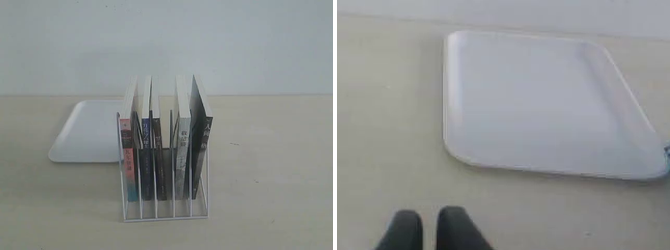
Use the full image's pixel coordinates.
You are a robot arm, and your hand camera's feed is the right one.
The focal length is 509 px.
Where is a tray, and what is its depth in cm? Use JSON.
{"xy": [540, 105], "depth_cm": 51.6}
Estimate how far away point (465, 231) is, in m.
0.10
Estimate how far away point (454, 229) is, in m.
0.10
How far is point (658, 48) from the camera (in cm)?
65.5
